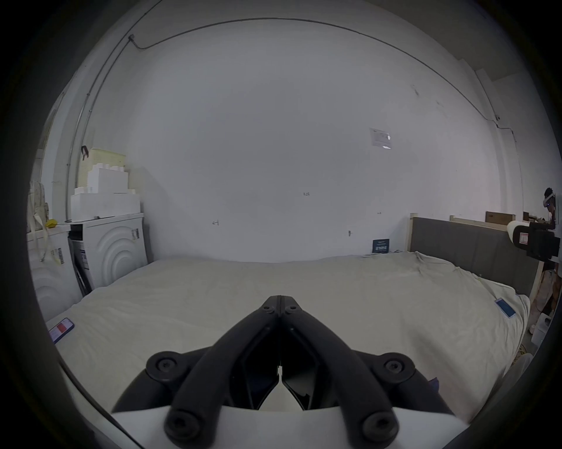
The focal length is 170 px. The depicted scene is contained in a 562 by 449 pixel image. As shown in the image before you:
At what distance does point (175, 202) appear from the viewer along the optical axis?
1087 mm

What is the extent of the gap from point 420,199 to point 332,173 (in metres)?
0.954

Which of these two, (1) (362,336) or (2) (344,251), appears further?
(2) (344,251)

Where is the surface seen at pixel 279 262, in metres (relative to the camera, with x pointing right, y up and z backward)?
(-0.017, -0.273, -1.170)

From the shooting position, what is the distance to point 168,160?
1.040m

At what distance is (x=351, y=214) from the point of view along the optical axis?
117.0 centimetres

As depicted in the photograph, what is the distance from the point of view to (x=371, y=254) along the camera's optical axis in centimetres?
112.4

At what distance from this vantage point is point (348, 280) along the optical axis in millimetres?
767

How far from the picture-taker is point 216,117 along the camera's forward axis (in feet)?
3.347

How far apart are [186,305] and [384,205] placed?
4.731 ft

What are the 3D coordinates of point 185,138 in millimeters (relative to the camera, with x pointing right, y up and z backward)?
(-738, 662, -1027)

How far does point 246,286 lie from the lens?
0.738 metres

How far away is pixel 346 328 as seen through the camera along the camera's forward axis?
42.9cm

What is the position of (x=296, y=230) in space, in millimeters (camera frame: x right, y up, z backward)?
(108, -37, -1155)

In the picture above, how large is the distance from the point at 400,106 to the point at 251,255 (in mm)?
1974

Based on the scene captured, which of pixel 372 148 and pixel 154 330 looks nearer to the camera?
pixel 154 330

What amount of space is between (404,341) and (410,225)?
1.155 meters

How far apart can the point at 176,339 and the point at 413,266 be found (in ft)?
4.018

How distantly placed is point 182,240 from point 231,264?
17.85 inches

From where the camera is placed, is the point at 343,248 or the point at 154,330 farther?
the point at 343,248

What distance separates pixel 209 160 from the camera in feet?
3.485
